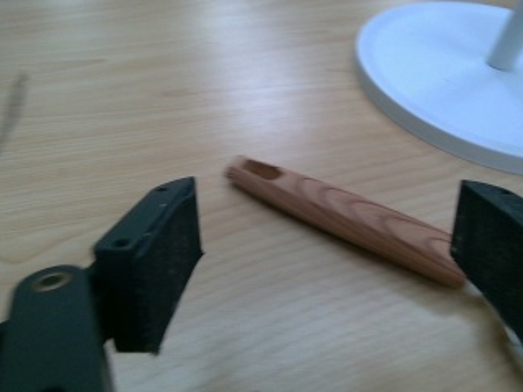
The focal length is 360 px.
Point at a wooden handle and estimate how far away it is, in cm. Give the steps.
Location: (376, 227)
Edge pixels: (340, 238), (359, 196)
Size in the image = √((359 − 340)² + (238 − 196)²) = 46 px
Actual size ≈ 2.0 cm
Distance from the camera = focal length × actual size / size in the image = 360 × 2.0 / 46 = 15.7 cm
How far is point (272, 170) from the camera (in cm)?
17.3
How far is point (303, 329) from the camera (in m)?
0.138
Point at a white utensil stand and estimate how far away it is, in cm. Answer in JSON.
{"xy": [515, 97], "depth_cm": 23.4}
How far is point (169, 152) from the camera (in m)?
0.197
